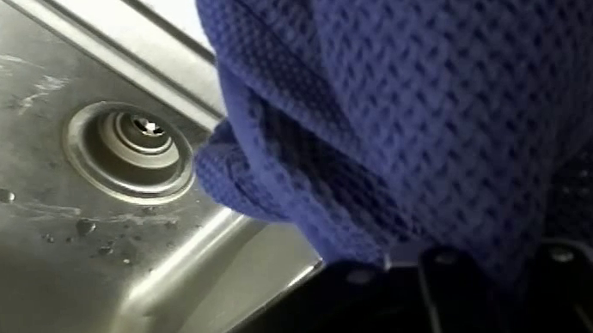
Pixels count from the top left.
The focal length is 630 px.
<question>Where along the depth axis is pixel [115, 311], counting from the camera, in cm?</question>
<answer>Somewhere near 67.3 centimeters.</answer>
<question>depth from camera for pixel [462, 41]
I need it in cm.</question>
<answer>12.1 centimeters.</answer>
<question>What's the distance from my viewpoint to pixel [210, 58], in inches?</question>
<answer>Looks like 13.5 inches.</answer>
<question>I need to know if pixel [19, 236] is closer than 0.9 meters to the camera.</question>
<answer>yes</answer>
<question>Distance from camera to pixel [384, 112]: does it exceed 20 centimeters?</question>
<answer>no</answer>
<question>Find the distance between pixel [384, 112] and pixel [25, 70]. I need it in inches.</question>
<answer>About 18.5 inches, straight-line.</answer>
